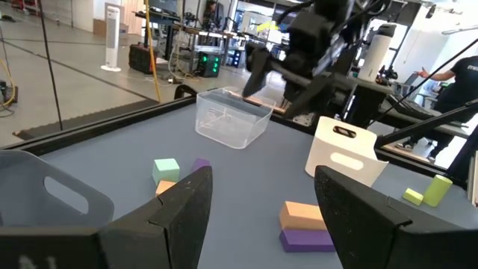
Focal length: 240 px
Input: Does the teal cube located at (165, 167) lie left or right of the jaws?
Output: left
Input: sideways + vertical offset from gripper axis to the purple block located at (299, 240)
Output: right by 6 centimetres / down by 17 centimetres
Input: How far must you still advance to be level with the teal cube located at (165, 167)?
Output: 21 centimetres
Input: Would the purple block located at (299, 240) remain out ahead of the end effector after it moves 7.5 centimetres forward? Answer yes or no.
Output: yes
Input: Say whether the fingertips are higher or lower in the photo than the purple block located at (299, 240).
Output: higher
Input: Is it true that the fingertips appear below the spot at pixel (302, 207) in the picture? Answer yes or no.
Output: no
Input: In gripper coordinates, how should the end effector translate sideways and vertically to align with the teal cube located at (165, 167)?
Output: left by 12 centimetres / down by 10 centimetres
